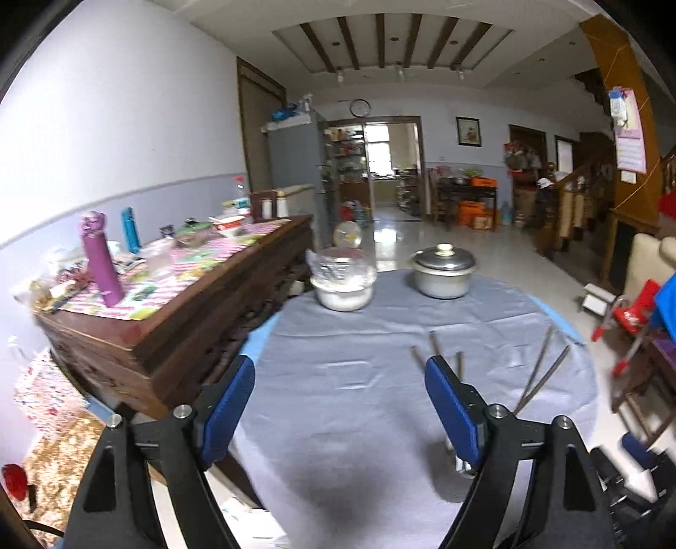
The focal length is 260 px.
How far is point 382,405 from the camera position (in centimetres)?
41.5

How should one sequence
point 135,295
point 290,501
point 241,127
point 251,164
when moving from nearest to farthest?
point 290,501
point 135,295
point 241,127
point 251,164

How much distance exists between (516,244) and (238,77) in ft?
13.488

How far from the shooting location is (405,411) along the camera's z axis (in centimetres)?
39.6

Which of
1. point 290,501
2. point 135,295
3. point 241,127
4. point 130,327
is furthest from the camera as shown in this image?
point 241,127

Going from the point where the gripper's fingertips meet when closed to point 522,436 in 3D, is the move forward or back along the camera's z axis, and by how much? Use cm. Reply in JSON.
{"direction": "back", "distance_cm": 7.0}

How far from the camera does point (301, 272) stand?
40.78 inches

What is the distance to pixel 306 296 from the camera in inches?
32.49

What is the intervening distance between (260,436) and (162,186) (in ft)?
5.450

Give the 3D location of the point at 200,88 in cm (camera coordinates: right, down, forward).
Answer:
(-115.1, -168.8, 144.7)

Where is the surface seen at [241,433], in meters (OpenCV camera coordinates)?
(-0.164, 0.245, 0.374)

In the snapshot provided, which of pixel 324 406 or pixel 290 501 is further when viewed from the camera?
pixel 324 406

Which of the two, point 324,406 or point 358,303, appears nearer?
point 324,406

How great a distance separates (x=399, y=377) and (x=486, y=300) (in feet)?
1.352

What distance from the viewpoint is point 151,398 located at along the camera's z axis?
0.329m

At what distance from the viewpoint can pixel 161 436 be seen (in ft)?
0.200

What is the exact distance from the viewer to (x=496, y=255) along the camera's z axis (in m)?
2.672

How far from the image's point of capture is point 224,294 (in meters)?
0.532

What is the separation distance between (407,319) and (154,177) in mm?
1657

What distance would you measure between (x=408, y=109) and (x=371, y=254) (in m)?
3.052

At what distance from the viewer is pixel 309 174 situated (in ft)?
9.481

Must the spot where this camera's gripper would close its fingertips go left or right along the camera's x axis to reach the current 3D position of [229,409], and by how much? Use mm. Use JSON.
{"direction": "left", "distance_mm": 41}

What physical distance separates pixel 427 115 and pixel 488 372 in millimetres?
4855

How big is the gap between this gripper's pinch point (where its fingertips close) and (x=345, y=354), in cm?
43.5

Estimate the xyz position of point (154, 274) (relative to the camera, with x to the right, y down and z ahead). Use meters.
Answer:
(-0.399, -0.035, 0.462)

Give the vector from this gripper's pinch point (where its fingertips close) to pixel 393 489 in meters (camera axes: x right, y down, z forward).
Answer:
(0.075, 0.235, 0.139)

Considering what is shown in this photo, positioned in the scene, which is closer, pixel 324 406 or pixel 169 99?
pixel 324 406
